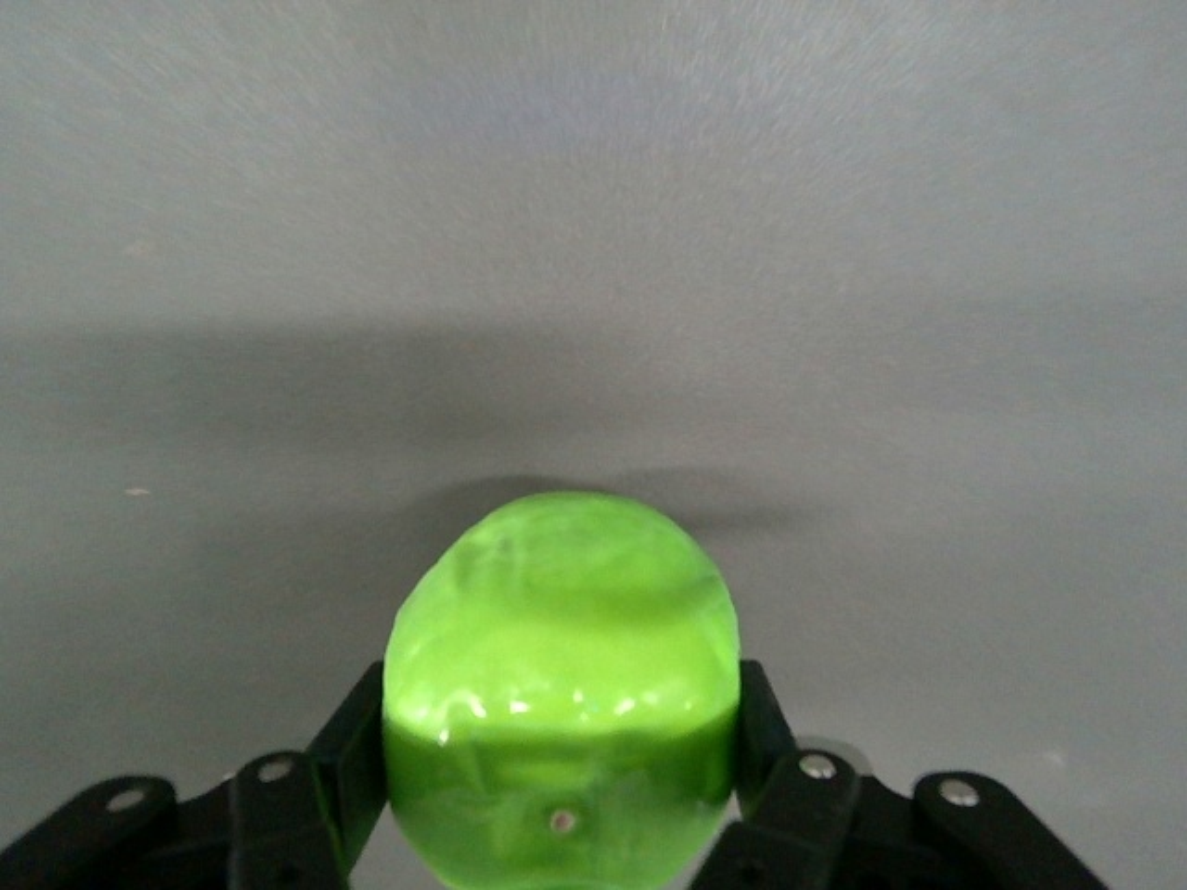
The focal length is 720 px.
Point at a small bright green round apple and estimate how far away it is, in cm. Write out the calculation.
Location: (562, 662)
Edges: (384, 691), (737, 691)
Size in pixels = 737 - 384 = 353 px
Real size ~ 6.2 cm
Distance from the camera = focal length * real size / size in pixels = 720 * 6.2 / 353 = 12.6 cm
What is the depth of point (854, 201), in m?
0.173
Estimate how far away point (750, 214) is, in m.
0.173
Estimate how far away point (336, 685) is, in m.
0.209
